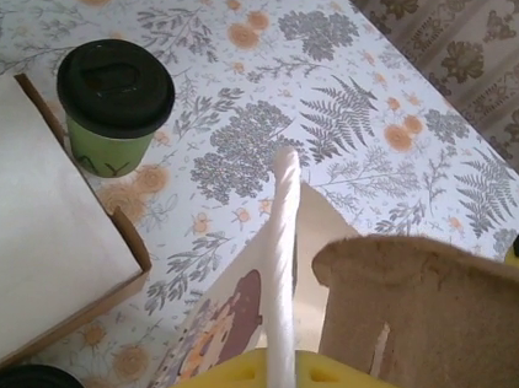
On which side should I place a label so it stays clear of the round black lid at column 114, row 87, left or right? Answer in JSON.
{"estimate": "right"}

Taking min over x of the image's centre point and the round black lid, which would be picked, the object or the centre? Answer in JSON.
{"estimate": "the object"}

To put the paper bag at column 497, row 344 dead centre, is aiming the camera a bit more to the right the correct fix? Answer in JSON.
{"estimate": "yes"}

